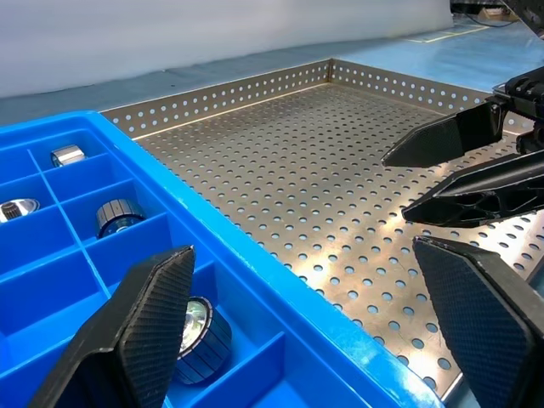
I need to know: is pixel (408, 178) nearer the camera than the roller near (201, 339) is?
No.
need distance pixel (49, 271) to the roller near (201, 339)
Approximately 0.099 m.
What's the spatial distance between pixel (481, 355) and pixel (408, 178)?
Approximately 0.268 m.
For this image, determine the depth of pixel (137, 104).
Approximately 0.393 m.
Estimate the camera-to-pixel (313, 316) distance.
Approximately 0.127 m.
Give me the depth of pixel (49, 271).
Approximately 0.179 m.
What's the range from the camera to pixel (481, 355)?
Approximately 0.073 m.
